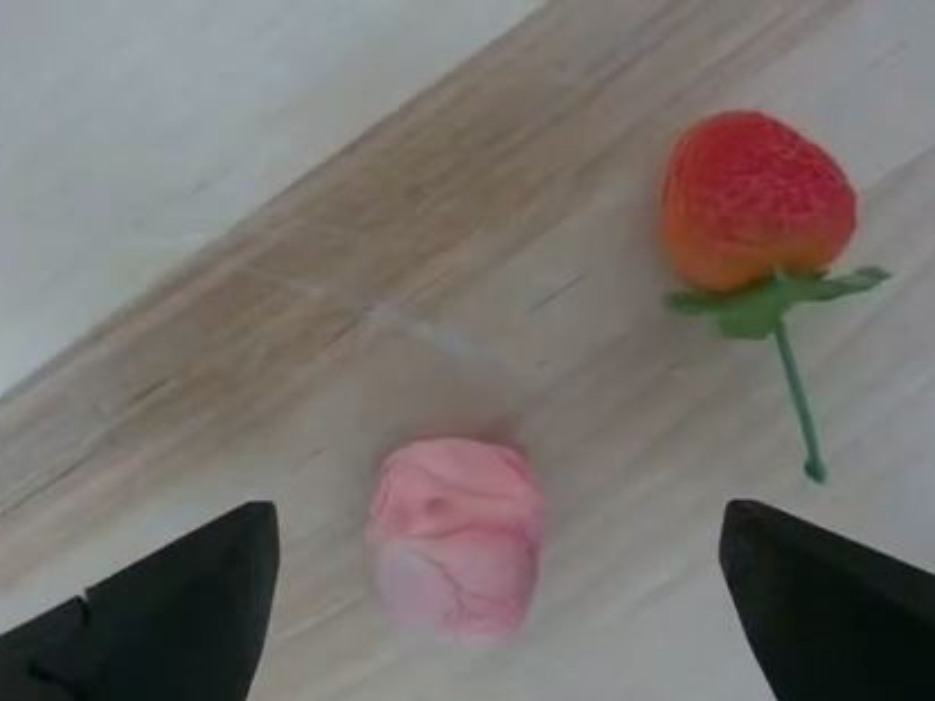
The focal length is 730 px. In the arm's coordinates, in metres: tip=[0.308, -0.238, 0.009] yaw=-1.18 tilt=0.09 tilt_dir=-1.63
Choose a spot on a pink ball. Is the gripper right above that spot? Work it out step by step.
Pink ball: at (458, 510)
Spot straight below the gripper: (507, 539)
Offset right in the picture ≈ -0.008 m
Offset up in the picture ≈ 0.008 m
Picture right, in the arm's axes = (cos(yaw), sin(yaw)) = (cos(-1.18), sin(-1.18)) = (0.381, -0.925)
Picture up, in the arm's axes = (-sin(yaw), cos(yaw)) = (0.925, 0.381)
Move = offset right × picture right + offset up × picture up = -0.008 × (0.381, -0.925) + 0.008 × (0.925, 0.381) = (0.004, 0.010) m
Goal = tip + move = (0.308, -0.238) + (0.004, 0.010) = (0.312, -0.228) m
Distance to move = √(0.004² + 0.010²) = 0.011 m
Lined up (within 0.02 m)? 0.011 < 0.02, so yes
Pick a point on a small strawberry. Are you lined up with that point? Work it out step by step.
Small strawberry: at (758, 201)
Spot straight below the gripper: (507, 539)
Offset right in the picture ≈ 0.030 m
Offset up in the picture ≈ 0.049 m
Picture right, in the arm's axes = (cos(yaw), sin(yaw)) = (cos(-1.18), sin(-1.18)) = (0.381, -0.925)
Picture up, in the arm's axes = (-sin(yaw), cos(yaw)) = (0.925, 0.381)
Move = offset right × picture right + offset up × picture up = 0.030 × (0.381, -0.925) + 0.049 × (0.925, 0.381) = (0.057, -0.009) m
Goal = tip + move = (0.308, -0.238) + (0.057, -0.009) = (0.365, -0.247) m
Distance to move = √(0.057² + (-0.009)²) = 0.058 m
Lined up (within 0.02 m)? 0.058 ≥ 0.02, so no
